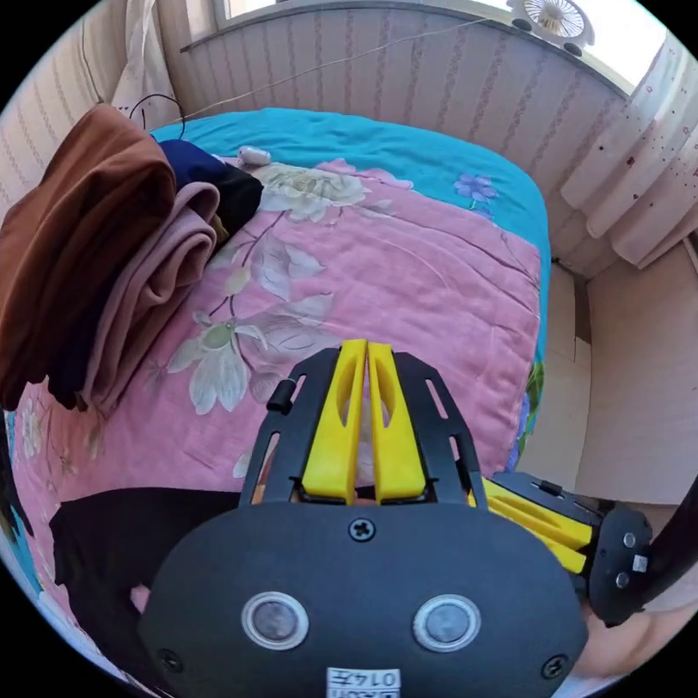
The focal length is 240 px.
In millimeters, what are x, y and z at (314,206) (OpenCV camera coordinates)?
(-43, -164, 252)

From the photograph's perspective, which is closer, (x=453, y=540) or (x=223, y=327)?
(x=453, y=540)

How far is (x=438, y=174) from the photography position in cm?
27.6

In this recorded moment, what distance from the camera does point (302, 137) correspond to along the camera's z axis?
1.040 ft

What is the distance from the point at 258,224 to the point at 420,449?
276mm

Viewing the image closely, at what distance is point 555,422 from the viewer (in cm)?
67.1

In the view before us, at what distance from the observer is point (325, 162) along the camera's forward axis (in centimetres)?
28.8

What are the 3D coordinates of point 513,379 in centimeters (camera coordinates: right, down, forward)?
(13.9, 2.7, 17.5)

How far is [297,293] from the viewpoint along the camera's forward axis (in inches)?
8.32

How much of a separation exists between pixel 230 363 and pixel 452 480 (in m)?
0.186

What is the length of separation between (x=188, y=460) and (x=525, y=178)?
1.903 ft

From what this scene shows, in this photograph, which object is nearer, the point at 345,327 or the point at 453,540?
the point at 453,540

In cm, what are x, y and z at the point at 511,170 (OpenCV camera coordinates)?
(26.1, -29.4, 27.2)

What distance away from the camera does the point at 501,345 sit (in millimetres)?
183

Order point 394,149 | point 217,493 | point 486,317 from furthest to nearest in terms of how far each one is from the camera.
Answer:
point 394,149 > point 486,317 > point 217,493

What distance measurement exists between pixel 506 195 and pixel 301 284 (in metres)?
0.312

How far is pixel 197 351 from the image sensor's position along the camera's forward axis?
0.645 feet

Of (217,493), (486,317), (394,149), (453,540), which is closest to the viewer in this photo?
(453,540)

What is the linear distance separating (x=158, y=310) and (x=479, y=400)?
0.954ft

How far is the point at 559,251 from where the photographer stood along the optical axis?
0.806m

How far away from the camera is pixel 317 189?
0.263 m

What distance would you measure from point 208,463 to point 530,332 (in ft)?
0.999
